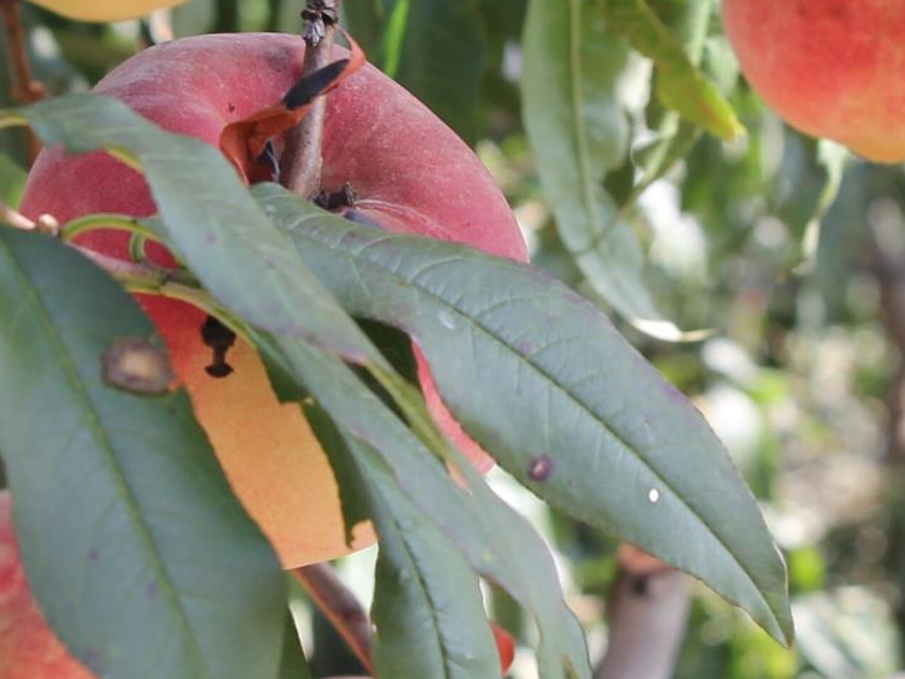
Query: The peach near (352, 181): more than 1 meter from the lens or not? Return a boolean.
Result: False
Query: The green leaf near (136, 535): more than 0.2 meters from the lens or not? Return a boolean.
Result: True
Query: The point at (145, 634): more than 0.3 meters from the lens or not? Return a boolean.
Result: True
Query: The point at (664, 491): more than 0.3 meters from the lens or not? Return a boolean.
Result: True
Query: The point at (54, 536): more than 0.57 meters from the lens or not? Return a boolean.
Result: False
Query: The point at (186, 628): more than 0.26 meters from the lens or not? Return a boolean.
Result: True
